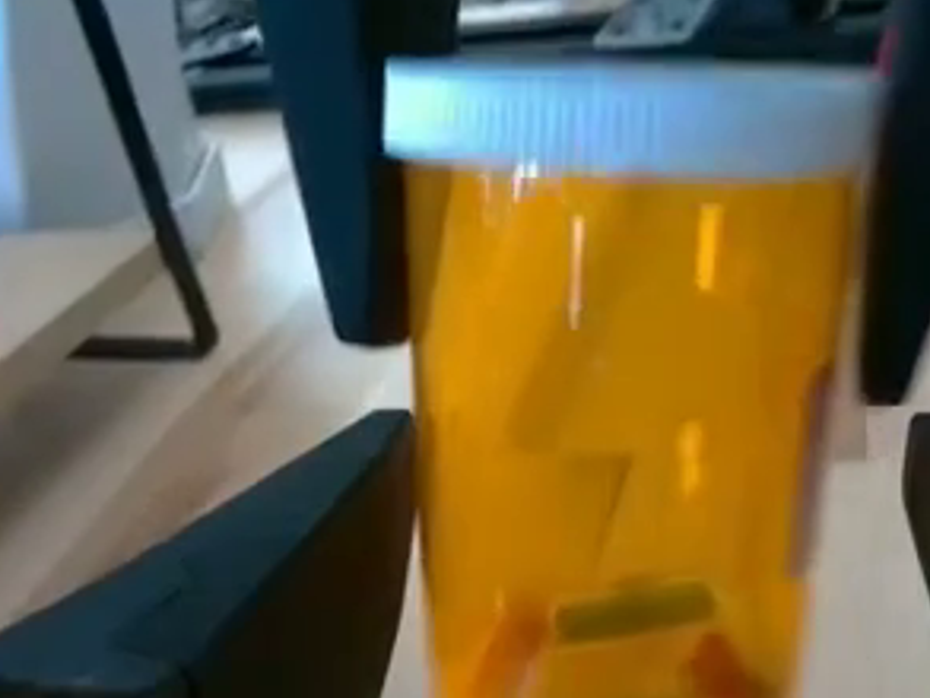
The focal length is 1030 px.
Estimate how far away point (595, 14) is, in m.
0.547
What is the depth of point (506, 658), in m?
0.092
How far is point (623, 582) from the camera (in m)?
0.088
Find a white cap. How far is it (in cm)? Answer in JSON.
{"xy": [601, 118], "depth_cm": 7.7}
